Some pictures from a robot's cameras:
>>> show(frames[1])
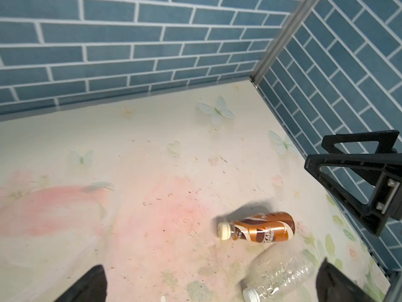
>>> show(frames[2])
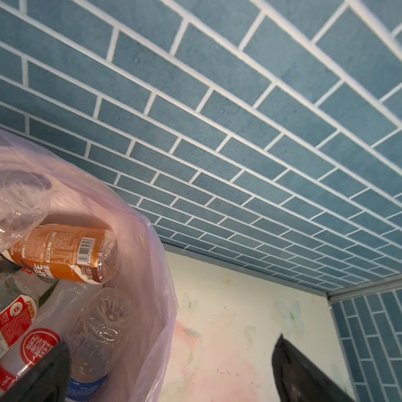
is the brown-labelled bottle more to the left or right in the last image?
left
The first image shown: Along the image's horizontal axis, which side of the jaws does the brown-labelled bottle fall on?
right
